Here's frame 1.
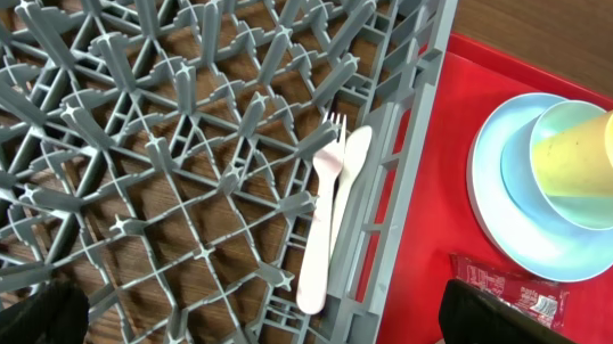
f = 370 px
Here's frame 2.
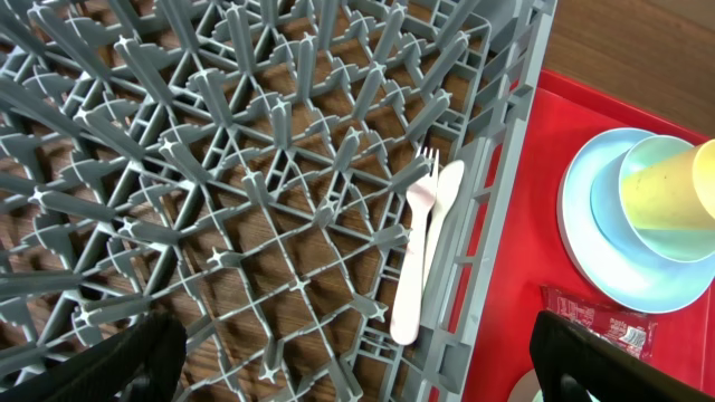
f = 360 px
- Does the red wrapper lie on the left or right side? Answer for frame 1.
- Right.
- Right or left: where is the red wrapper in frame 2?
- Right.
